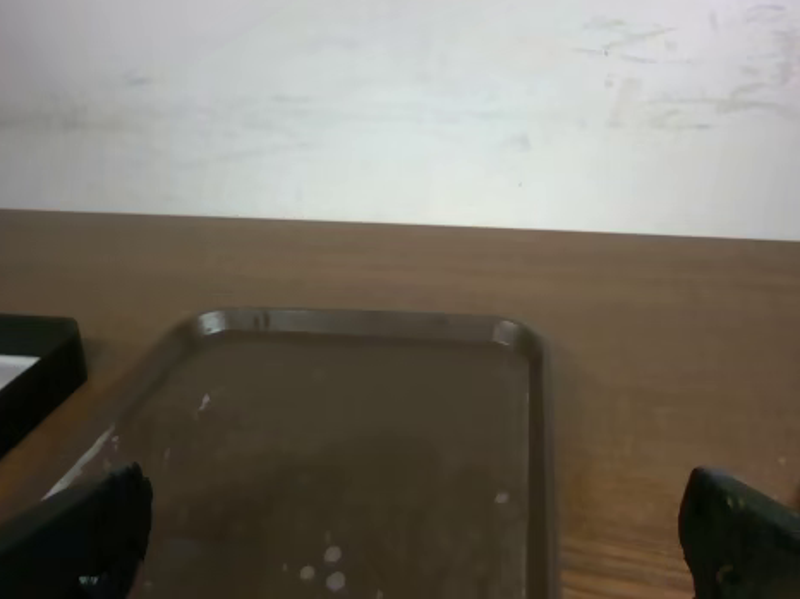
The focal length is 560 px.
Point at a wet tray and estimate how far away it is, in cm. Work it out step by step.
Location: (332, 433)
Edges: (86, 452), (547, 455)
Size in pixels = √((547 - 86)² + (455 - 452)²) = 461 px
True size ≈ 28.9 cm
Distance = focal length · true size / size in pixels = 560 · 28.9 / 461 = 35.1 cm
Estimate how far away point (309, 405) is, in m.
0.381
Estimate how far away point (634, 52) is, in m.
0.525
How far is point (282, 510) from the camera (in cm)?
30.5
